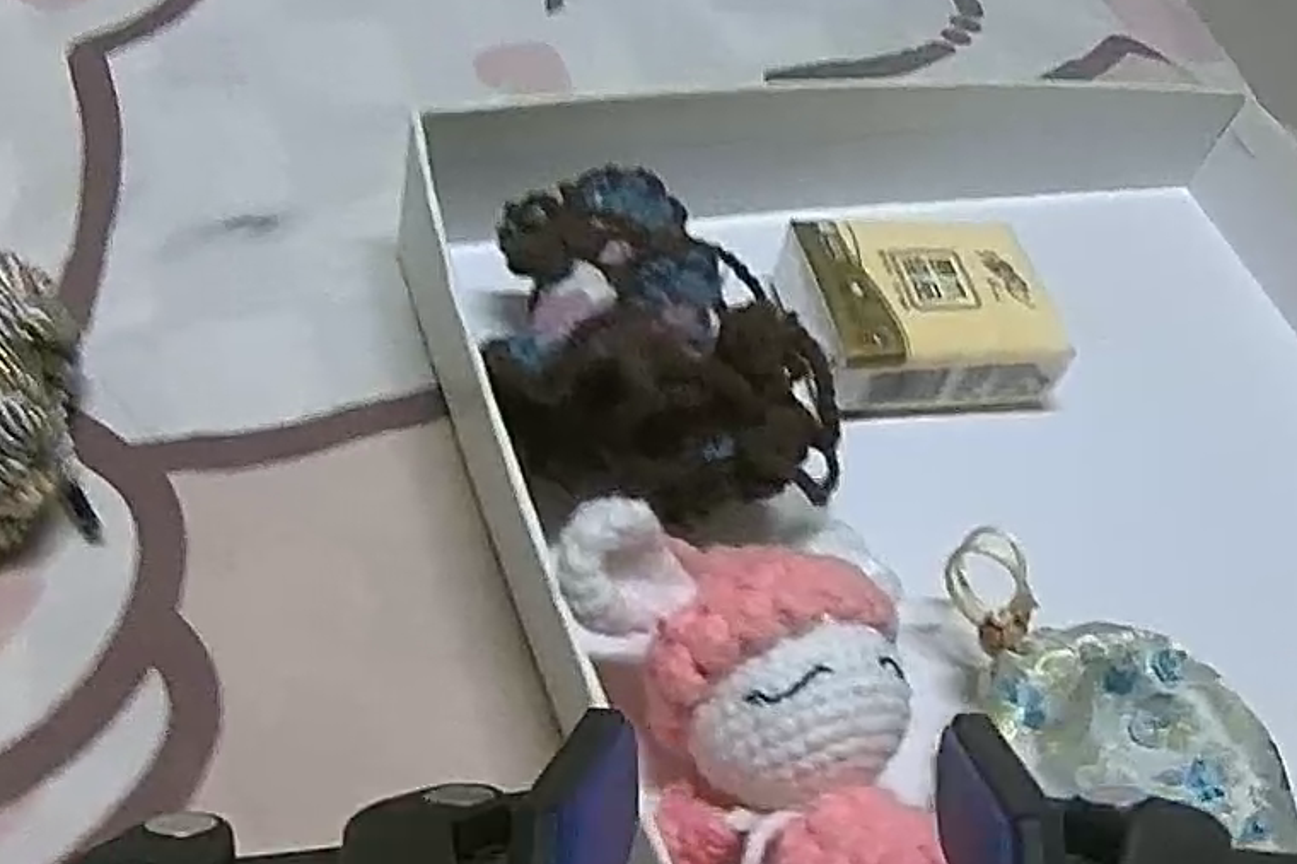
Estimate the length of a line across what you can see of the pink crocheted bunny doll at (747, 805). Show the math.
Real size ≈ 5.2 cm
Edges: (662, 840), (901, 743)
Size in pixels = √((901 − 662)² + (840 − 743)²) = 258 px
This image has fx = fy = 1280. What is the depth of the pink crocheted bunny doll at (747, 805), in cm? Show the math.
Depth = focal length × real size ÷ size in pixels = 1280 × 5.2 ÷ 258 = 25.8 cm
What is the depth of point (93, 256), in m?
0.297
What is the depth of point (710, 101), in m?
0.347
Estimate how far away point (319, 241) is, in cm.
33.0
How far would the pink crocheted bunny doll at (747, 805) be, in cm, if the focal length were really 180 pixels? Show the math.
Depth = focal length × real size ÷ size in pixels = 180 × 5.2 ÷ 258 = 3.6 cm
